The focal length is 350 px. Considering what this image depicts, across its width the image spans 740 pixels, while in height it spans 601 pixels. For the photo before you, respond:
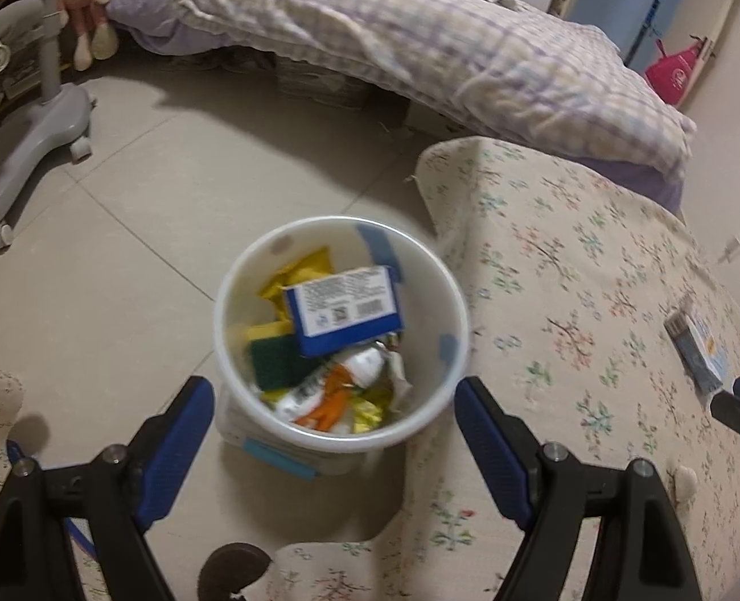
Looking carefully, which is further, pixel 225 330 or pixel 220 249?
pixel 220 249

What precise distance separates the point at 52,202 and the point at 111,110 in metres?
0.404

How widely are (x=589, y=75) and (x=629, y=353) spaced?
18.10 inches

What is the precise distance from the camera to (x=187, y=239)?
58.0cm

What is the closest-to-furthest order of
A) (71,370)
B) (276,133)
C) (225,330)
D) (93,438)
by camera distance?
(225,330)
(93,438)
(71,370)
(276,133)

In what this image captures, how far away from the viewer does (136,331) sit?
47.5 centimetres

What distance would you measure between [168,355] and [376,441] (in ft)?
1.374

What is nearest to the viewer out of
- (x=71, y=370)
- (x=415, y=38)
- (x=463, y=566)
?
(x=463, y=566)

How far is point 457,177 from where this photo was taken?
45.4 centimetres

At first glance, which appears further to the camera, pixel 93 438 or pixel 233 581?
pixel 93 438

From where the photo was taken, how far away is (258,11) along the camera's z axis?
525 mm

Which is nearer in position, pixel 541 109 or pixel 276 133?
pixel 541 109

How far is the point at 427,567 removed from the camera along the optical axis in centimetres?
16.7

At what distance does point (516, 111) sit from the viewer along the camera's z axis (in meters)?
0.466

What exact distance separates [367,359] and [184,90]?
41.06 inches

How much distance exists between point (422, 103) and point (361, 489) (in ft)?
2.128

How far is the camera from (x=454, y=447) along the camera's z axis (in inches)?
8.32

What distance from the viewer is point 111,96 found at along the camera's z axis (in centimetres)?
76.3

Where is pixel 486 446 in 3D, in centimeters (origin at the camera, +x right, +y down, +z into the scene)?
(3.4, 4.1, 9.0)

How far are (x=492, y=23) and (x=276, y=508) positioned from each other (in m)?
0.836

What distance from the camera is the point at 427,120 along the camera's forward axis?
0.871 meters

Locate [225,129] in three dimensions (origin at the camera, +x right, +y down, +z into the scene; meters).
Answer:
(-0.359, -0.436, 0.756)

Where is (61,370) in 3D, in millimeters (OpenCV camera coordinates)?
(-505, 123, 403)
